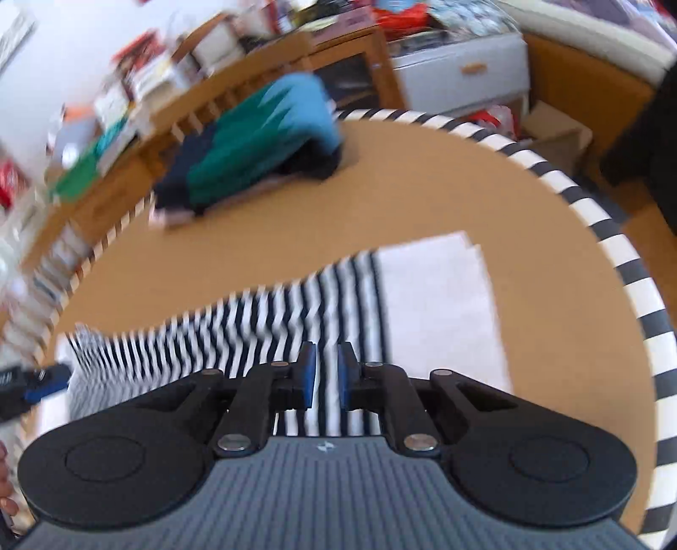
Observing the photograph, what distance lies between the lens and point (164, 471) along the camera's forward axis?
4.2 cm

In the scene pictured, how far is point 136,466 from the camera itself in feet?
0.14

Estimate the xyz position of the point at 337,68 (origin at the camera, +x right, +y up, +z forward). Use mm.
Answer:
(19, 588, 757)

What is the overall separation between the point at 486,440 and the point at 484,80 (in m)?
1.17

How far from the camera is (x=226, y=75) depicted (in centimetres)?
63.8

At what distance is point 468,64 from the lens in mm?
798

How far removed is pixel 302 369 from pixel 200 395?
3.9cm

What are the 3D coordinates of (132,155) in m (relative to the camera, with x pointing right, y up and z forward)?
(-0.607, 0.370, 0.779)

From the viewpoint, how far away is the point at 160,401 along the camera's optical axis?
0.227ft

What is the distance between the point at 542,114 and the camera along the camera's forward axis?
0.82 metres

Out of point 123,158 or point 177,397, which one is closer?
point 177,397

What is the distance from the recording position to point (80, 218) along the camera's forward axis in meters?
0.88

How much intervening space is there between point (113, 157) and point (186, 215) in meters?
0.69

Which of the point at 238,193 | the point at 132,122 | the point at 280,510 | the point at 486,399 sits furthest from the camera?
the point at 132,122

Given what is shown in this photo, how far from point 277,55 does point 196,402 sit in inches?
31.18

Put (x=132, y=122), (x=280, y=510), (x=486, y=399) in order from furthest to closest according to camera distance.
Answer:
(x=132, y=122) → (x=486, y=399) → (x=280, y=510)

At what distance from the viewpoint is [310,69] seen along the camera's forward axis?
0.71 meters

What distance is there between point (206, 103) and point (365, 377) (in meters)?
0.83

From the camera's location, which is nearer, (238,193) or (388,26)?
(238,193)

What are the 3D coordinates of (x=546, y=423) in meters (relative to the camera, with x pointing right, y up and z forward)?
(0.048, -0.033, 0.052)

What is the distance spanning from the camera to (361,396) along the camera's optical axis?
92 millimetres

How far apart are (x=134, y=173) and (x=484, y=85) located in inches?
47.50

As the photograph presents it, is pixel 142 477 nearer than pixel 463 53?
Yes
